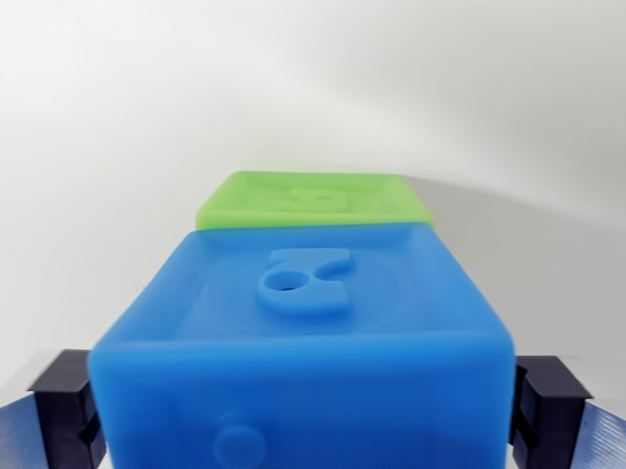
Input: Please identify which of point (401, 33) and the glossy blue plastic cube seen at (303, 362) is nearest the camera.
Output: Closer: the glossy blue plastic cube seen at (303, 362)
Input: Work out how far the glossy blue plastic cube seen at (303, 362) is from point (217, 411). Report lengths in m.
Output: I get 0.013 m.
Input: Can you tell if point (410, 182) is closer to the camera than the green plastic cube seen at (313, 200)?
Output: no
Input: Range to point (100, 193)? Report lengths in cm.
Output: 15.9 cm, roughly.
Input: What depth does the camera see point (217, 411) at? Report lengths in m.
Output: Depth: 0.066 m.
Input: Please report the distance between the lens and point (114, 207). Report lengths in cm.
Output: That's 16.1 cm.
